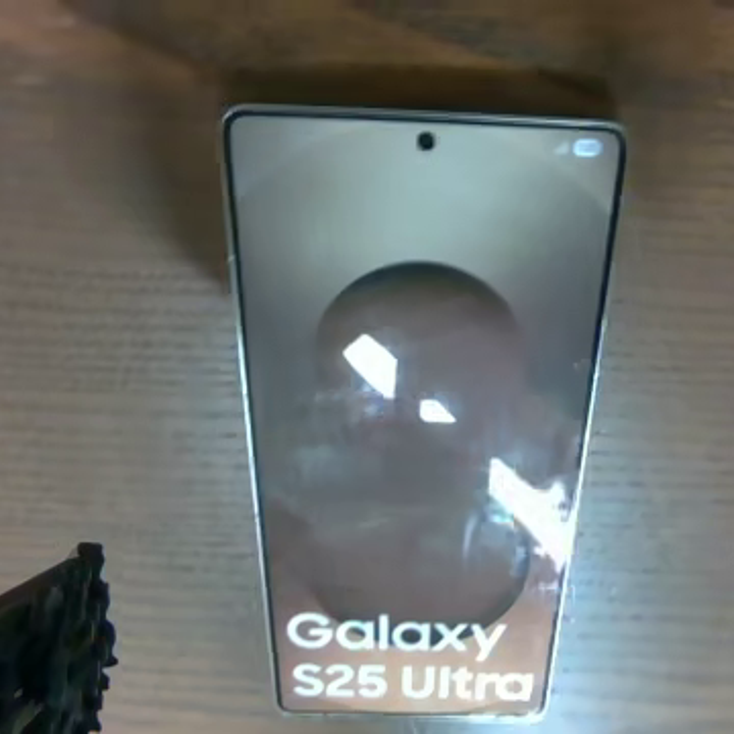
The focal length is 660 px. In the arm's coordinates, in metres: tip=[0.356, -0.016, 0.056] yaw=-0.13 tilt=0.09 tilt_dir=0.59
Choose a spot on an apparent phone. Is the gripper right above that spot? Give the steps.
Apparent phone: at (423, 221)
Going straight down, the gripper lands at: (432, 415)
Error right in the picture ~ -0.002 m
Error up in the picture ~ 0.043 m
Picture right, in the arm's axes = (cos(yaw), sin(yaw)) = (cos(-0.13), sin(-0.13)) = (0.992, -0.130)
Picture up, in the arm's axes = (-sin(yaw), cos(yaw)) = (0.130, 0.992)
Move = error right * picture right + error up * picture up = -0.002 * (0.992, -0.130) + 0.043 * (0.130, 0.992) = (0.004, 0.043) m
Target = tip + move = (0.356, -0.016) + (0.004, 0.043) = (0.360, 0.027) m
Length of the move = sqrt(0.004**2 + 0.043**2) = 0.043 m
Lined up (within 0.02 m)? 0.043 >= 0.02, so no
